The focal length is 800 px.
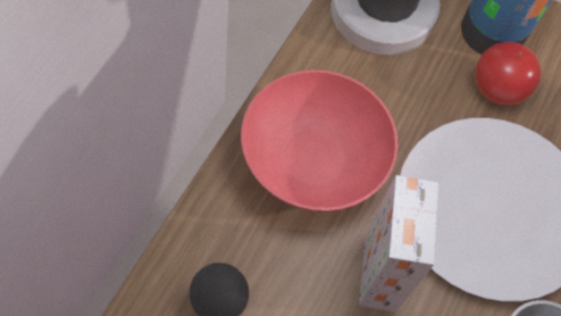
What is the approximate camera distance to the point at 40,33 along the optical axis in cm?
94.6

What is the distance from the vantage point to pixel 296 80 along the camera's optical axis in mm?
990

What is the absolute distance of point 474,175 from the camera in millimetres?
1001

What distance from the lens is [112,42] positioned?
1154 millimetres

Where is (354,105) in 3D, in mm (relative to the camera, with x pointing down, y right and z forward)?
(-66, 93, 1001)

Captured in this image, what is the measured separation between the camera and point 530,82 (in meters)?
1.00

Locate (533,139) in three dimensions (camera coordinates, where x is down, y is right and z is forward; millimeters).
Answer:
(-24, 316, 1017)

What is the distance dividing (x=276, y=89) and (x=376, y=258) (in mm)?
259

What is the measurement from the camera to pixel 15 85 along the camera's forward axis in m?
0.95

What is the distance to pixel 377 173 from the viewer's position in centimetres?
96.2

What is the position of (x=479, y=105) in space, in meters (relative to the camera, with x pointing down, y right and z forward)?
(-0.069, 0.258, 1.050)

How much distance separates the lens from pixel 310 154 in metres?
0.99

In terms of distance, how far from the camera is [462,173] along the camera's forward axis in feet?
3.28

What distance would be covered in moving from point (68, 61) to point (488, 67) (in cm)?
54.5
